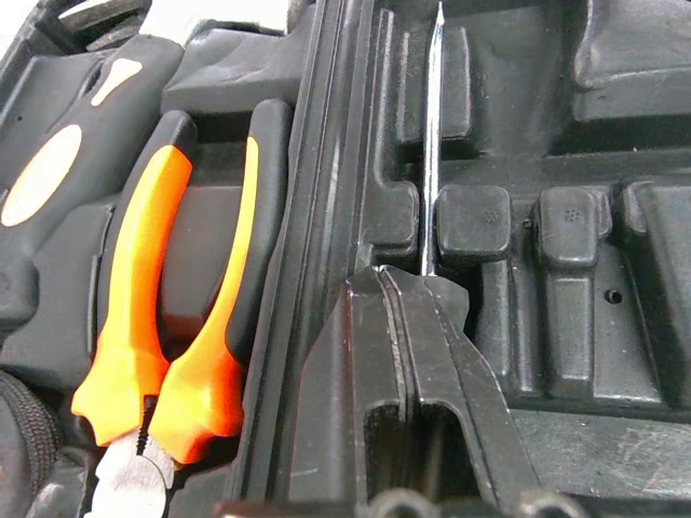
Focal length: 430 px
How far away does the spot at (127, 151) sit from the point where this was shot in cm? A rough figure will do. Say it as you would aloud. Fourteen centimetres
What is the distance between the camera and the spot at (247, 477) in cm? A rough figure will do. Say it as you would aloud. Nine centimetres
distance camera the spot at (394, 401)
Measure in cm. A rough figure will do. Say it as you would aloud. Seven centimetres
